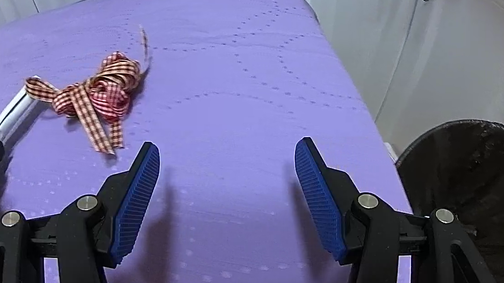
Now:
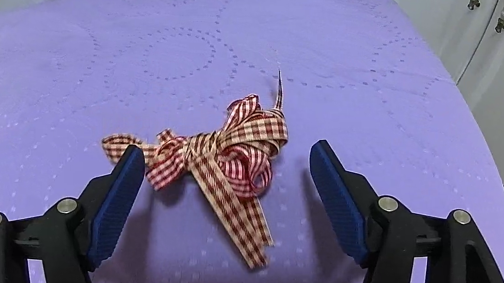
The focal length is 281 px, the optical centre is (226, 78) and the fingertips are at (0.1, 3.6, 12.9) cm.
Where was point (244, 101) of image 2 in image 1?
[111, 58]
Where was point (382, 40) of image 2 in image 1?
[256, 12]
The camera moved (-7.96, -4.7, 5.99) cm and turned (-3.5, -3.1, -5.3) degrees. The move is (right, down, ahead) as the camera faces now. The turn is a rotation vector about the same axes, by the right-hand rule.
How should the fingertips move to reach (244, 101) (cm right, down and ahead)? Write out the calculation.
In image 1: (111, 58)
Lens distortion: too large to triangulate
Depth by eye ≈ 13.5 cm
Right of the camera = (x − centre x) × depth ÷ focal length = (244 − 226) × 13.5 ÷ 281 = 0.9 cm
Down from the camera = (y − centre y) × depth ÷ focal length = (101 − 78) × 13.5 ÷ 281 = 1.1 cm
Offset = (right, down, depth) − fingertips = (0.9, 1.1, 13.5) − (0.1, 3.6, 12.9) = (0.8, -2.5, 0.6) cm
Is that point where the fingertips would close? no
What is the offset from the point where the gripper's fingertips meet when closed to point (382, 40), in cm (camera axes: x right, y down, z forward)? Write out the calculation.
In image 1: (256, 12)
Lens distortion: too large to triangulate
Depth by eye ≈ 21.3 cm
Right of the camera ≈ 13.4 cm
Down from the camera ≈ -3.3 cm
Offset = (right, down, depth) − fingertips = (13.4, -3.3, 21.3) − (0.1, 3.6, 12.9) = (13.3, -6.9, 8.4) cm
Is that point where the fingertips would close? no
